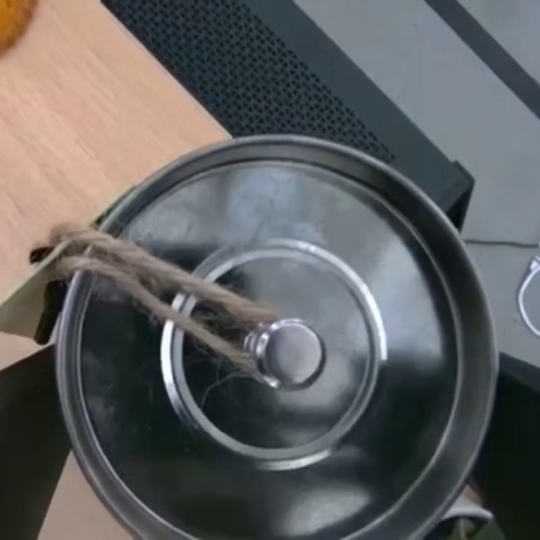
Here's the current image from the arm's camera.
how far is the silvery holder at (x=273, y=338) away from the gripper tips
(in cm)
About 3 centimeters.
